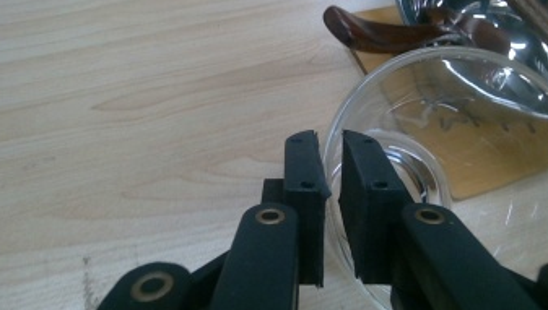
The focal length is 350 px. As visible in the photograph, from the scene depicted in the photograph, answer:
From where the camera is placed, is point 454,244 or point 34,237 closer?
point 454,244

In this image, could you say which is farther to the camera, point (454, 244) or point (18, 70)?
point (18, 70)

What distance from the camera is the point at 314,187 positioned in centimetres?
8.1

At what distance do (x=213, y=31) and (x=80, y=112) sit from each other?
9.2cm

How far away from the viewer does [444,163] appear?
0.592ft

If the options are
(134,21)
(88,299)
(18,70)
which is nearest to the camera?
(88,299)

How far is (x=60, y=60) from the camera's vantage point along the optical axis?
20.9 cm

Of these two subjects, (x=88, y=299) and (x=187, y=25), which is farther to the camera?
(x=187, y=25)

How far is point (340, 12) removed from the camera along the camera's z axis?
0.11 metres

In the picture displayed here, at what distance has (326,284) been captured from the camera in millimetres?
157

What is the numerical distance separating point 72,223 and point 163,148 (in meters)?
0.05

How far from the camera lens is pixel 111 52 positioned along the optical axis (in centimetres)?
21.3

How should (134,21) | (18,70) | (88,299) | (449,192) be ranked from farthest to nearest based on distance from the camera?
(134,21) > (18,70) > (449,192) > (88,299)

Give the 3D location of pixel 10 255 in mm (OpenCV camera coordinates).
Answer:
(-113, 43, 159)

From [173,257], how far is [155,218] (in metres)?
0.02

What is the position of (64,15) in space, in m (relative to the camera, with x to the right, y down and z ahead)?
(-0.132, -0.089, 0.226)

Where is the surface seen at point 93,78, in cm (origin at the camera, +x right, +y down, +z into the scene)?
(-10.2, -4.4, 20.4)

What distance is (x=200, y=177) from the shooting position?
178 mm

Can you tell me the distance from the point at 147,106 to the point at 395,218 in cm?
15.9

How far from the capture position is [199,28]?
0.741 ft

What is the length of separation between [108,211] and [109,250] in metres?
0.02

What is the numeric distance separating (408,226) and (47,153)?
0.18 m

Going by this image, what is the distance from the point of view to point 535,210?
6.93 inches
